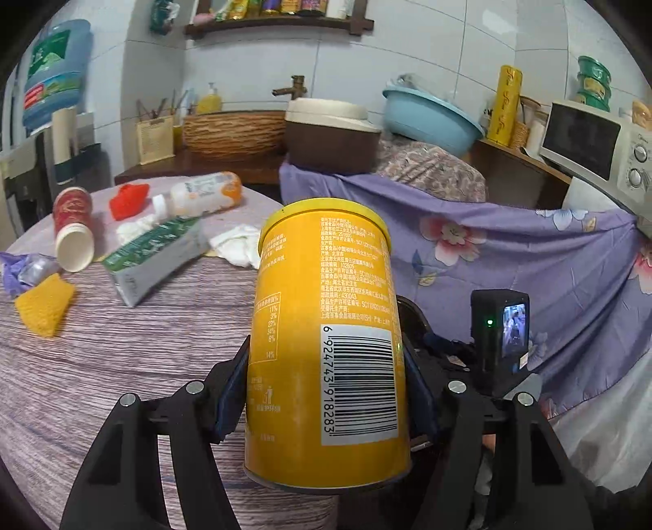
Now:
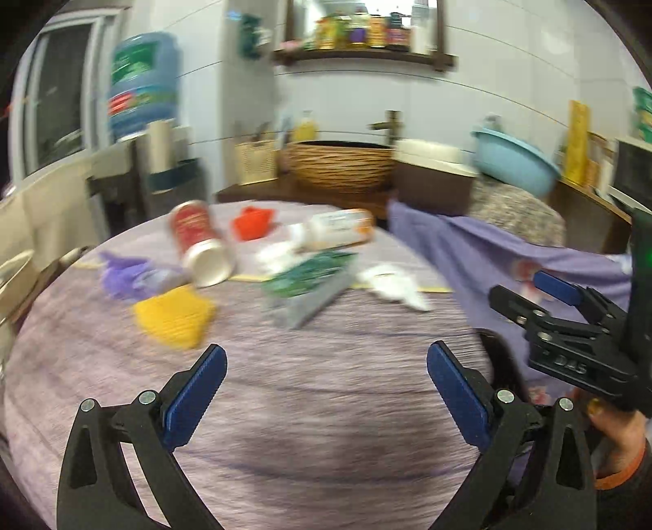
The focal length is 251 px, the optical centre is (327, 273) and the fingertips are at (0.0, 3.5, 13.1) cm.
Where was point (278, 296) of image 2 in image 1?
[109, 271]
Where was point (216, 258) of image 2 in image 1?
[82, 242]
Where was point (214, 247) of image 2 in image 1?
[74, 231]
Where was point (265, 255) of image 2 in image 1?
[122, 232]
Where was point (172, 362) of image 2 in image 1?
[43, 351]
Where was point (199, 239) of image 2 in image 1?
[63, 225]
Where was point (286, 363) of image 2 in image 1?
[123, 344]
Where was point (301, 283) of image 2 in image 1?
[131, 255]
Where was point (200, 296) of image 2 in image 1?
[69, 282]
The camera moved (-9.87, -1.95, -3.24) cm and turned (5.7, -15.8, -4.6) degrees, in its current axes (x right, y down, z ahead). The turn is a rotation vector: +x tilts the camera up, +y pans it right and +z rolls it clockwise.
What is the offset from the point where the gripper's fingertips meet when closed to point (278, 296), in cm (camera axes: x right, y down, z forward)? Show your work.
Match in image 1: (109, 271)
Lens distortion: too large to triangulate
Estimated depth ≈ 24.7 cm
Right of the camera = (x − centre x) × depth / focal length = (278 − 327) × 24.7 / 251 = -4.8 cm
Down from the camera = (y − centre y) × depth / focal length = (296 − 273) × 24.7 / 251 = 2.3 cm
From the fingertips = (right, down, depth) − fingertips = (-4.8, 2.3, 24.7) − (0.0, 3.5, 13.1) = (-4.8, -1.2, 11.6) cm
Between the fingers? no
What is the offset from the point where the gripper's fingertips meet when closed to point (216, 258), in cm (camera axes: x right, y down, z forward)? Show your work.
Match in image 1: (82, 242)
Lens distortion: too large to triangulate
Estimated depth ≈ 31.4 cm
Right of the camera ≈ -14.9 cm
Down from the camera ≈ -2.1 cm
From the fingertips = (right, down, depth) − fingertips = (-14.9, -2.1, 31.4) − (0.0, 3.5, 13.1) = (-14.9, -5.6, 18.3) cm
Between the fingers? no
